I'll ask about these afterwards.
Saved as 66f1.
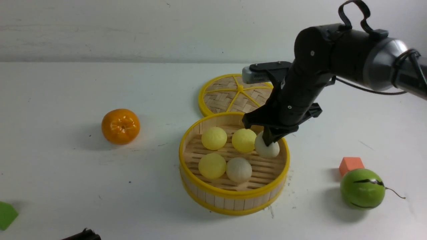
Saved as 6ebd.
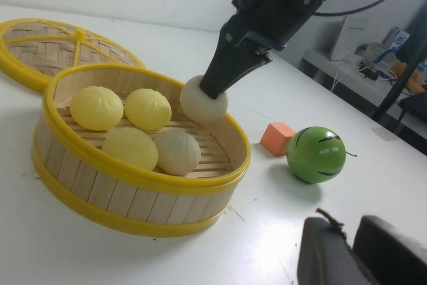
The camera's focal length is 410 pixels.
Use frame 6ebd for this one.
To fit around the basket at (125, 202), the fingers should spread 199 mm.
